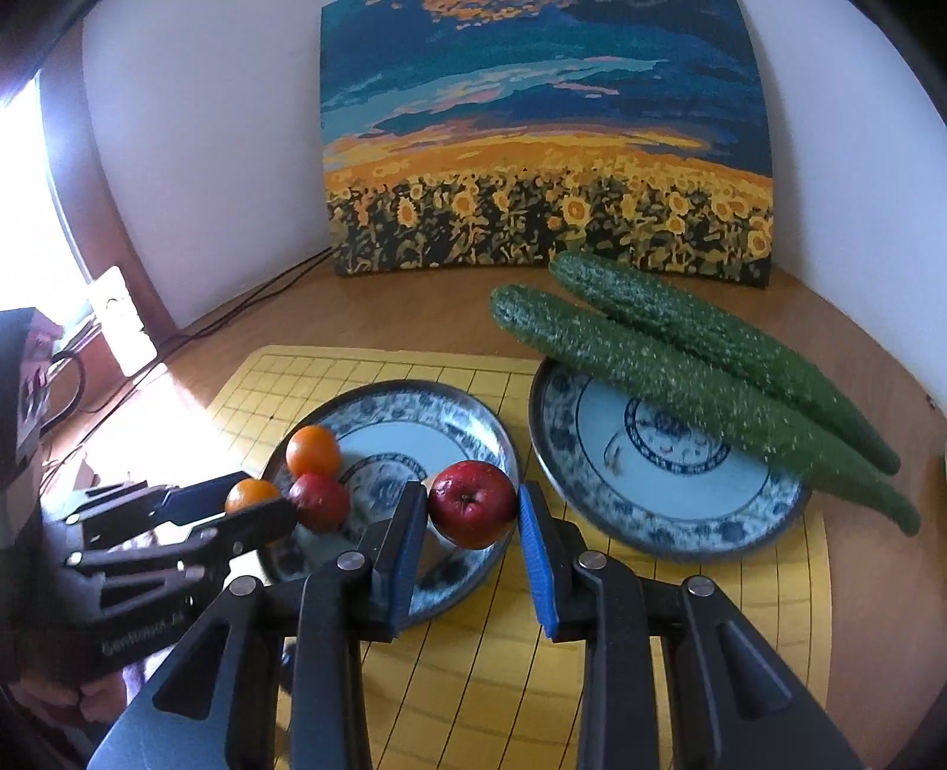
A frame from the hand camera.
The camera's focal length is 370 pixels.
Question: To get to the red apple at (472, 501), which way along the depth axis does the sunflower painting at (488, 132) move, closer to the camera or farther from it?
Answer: closer

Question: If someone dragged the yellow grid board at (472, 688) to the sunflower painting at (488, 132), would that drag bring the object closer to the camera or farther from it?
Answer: farther

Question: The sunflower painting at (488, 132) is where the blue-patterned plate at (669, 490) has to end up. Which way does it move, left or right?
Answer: left

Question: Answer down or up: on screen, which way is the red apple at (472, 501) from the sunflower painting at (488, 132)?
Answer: down

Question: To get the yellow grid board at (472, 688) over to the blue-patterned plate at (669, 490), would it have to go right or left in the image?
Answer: right

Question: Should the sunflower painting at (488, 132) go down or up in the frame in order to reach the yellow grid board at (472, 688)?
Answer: down

